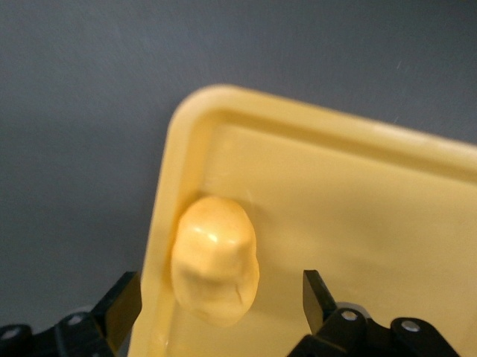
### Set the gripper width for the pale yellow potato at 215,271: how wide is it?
Looks like 6 centimetres.

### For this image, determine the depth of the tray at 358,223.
The camera is 22 centimetres from the tray at 358,223.

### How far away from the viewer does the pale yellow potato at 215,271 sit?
About 18 centimetres.

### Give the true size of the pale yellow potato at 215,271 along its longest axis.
Estimated 9 centimetres.

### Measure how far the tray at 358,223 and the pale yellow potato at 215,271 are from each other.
12 centimetres

